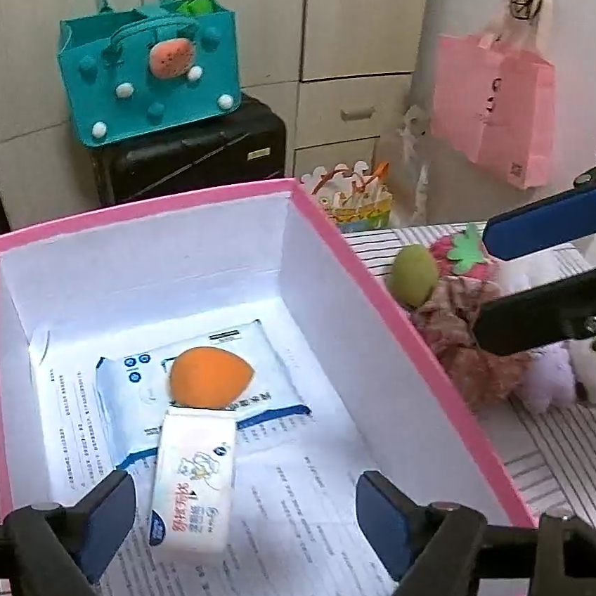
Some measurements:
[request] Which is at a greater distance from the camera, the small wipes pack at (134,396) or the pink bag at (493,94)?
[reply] pink bag
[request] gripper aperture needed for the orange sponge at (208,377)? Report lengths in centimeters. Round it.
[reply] 5
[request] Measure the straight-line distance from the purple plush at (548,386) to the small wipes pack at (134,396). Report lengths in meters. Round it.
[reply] 0.28
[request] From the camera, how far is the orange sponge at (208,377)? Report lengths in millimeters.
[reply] 299
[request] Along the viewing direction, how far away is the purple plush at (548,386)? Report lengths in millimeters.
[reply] 327
